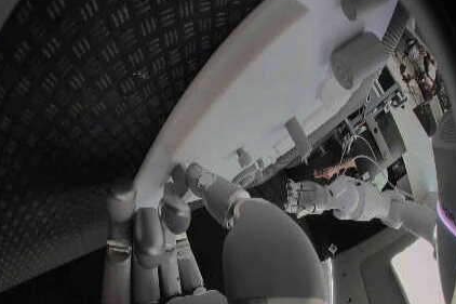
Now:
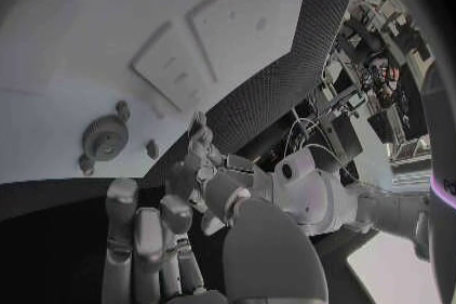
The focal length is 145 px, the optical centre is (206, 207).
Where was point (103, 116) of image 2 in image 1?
[249, 164]
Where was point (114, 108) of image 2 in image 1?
[255, 161]
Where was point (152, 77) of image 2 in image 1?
[279, 148]
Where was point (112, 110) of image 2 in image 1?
[254, 161]
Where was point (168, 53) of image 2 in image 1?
[289, 138]
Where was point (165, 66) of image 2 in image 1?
[286, 142]
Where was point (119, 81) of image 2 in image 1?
[265, 151]
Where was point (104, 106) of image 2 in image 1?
[252, 161]
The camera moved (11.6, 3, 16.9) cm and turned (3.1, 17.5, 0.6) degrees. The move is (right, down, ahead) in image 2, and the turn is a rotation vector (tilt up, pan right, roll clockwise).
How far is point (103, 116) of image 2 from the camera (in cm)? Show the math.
In image 1: (249, 164)
Lens distortion: too large to triangulate
Estimated depth ≈ 12.9 cm
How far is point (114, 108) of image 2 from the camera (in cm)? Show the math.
In image 1: (255, 161)
Lens distortion: too large to triangulate
Estimated depth ≈ 13.2 cm
